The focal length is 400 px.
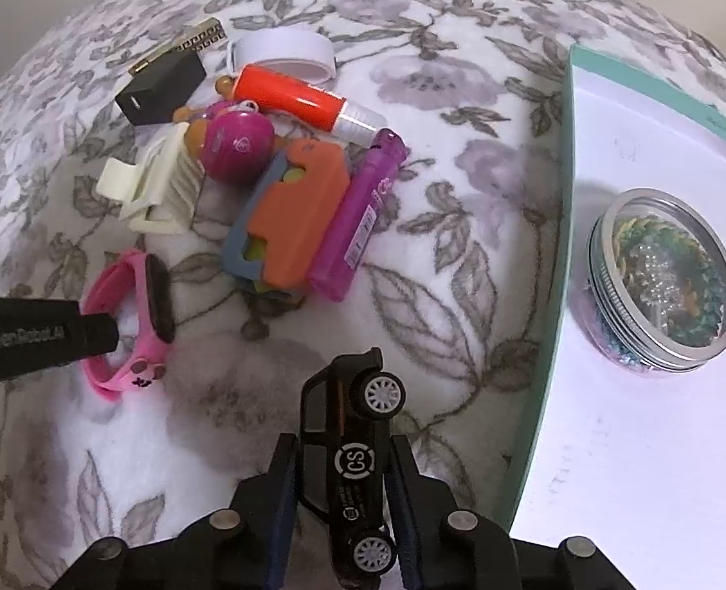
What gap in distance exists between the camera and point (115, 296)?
6.51 inches

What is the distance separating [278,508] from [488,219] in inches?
5.50

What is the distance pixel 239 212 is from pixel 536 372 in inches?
5.76

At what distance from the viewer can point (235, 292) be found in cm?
16.3

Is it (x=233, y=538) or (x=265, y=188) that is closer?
(x=233, y=538)

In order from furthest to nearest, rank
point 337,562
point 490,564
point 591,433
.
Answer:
point 591,433 > point 337,562 > point 490,564

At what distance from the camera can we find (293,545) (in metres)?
0.120

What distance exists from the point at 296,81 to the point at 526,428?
0.175 metres

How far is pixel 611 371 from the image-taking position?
0.428ft

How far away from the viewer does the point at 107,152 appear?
8.70 inches

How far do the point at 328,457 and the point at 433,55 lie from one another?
0.774 ft

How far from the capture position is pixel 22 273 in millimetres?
190

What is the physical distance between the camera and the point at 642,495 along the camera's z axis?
0.109 metres

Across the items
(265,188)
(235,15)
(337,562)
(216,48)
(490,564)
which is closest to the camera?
(490,564)

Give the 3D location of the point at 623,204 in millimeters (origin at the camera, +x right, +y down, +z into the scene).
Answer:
(97, -36, 122)

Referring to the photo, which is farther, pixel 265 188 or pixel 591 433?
pixel 265 188

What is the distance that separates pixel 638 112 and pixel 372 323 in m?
0.215

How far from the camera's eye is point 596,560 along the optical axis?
0.056 meters

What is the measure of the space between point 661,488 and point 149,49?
473 mm

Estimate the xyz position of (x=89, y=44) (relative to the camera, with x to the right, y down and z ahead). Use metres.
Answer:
(-0.333, -0.335, 0.339)

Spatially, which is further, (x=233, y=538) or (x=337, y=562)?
(x=337, y=562)

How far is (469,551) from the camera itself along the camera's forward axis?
0.210 feet

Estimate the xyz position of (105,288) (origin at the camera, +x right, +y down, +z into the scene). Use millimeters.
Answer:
(-121, -6, 160)
